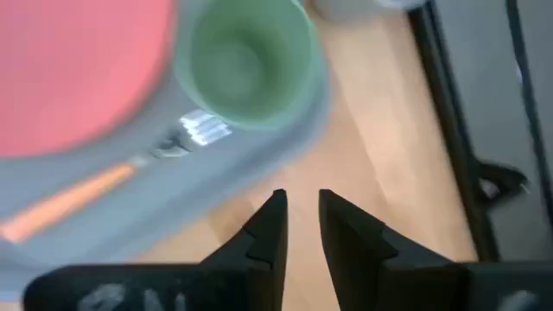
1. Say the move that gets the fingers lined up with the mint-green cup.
1.4 in to the left; 1.8 in up
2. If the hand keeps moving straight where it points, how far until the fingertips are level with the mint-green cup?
6.9 in
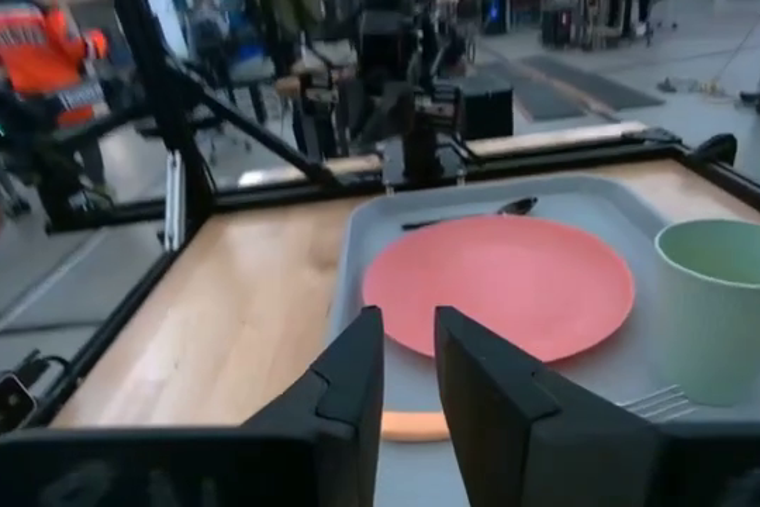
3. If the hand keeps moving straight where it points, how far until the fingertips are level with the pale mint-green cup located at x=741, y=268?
7.2 in
